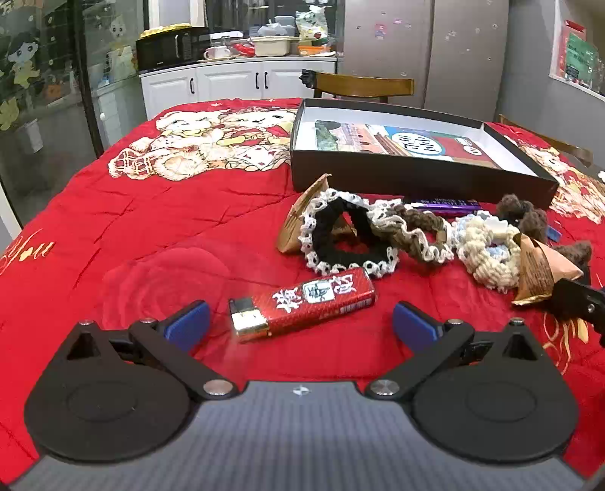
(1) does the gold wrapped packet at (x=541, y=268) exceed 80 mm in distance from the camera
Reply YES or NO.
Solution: YES
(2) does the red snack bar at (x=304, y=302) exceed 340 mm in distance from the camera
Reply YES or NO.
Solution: NO
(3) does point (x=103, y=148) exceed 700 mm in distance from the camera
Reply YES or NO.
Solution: YES
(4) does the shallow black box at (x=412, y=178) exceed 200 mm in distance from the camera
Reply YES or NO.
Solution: YES
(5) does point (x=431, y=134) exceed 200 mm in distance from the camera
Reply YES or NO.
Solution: YES
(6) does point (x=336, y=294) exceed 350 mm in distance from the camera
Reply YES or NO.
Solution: NO
